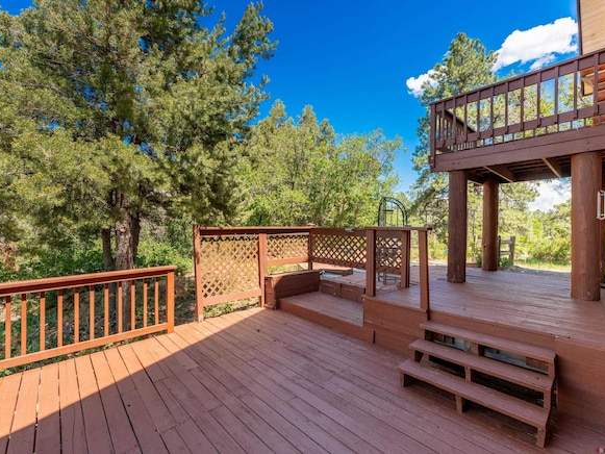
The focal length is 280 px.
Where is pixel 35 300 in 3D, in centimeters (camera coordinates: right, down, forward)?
(-867, 238, 881)

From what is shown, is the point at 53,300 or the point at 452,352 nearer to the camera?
the point at 452,352

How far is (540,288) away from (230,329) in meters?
4.29

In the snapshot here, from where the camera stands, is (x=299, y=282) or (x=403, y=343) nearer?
(x=403, y=343)

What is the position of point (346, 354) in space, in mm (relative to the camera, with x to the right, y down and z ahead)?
(473, 1403, 3116)

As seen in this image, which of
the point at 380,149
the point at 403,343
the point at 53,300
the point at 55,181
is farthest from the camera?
the point at 380,149

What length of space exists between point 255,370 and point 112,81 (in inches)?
200

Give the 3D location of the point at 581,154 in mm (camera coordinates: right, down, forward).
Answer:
(3197, -833, 3357)

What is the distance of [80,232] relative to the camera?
6.47 m

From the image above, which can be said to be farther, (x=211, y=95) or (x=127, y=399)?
(x=211, y=95)

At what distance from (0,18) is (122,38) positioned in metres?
2.89

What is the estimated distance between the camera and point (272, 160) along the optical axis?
10425 millimetres

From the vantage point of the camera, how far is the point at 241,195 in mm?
6055

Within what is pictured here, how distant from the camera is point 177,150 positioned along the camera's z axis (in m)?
5.14

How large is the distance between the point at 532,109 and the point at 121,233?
1359cm

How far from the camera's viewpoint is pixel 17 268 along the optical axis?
337 inches

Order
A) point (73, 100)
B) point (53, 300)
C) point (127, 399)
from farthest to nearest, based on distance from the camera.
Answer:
point (53, 300)
point (73, 100)
point (127, 399)

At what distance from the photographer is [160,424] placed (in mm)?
1973

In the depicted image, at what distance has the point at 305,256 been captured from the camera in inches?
220

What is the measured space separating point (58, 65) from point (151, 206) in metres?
2.85

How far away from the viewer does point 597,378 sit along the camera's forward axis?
2068 millimetres

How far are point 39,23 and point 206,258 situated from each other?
4706mm

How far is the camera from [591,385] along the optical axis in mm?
2079
